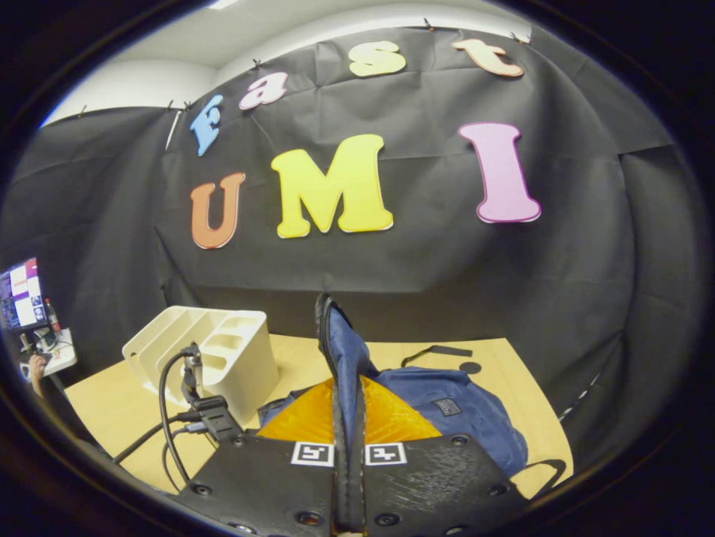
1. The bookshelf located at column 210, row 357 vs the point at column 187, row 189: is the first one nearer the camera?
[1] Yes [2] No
[1]
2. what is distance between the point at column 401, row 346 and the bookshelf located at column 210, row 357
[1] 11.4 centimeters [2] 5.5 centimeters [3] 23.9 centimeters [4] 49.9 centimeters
[4]
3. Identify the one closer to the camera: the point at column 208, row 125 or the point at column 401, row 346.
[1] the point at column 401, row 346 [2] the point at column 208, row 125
[1]
